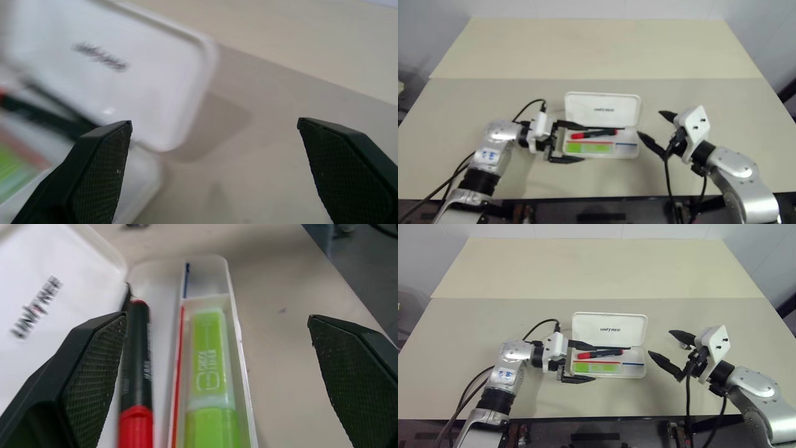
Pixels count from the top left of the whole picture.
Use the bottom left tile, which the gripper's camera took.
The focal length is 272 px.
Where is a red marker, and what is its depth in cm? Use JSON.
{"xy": [135, 402], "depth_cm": 14.9}
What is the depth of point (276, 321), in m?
0.193
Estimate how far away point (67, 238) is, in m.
0.207
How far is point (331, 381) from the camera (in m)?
0.086
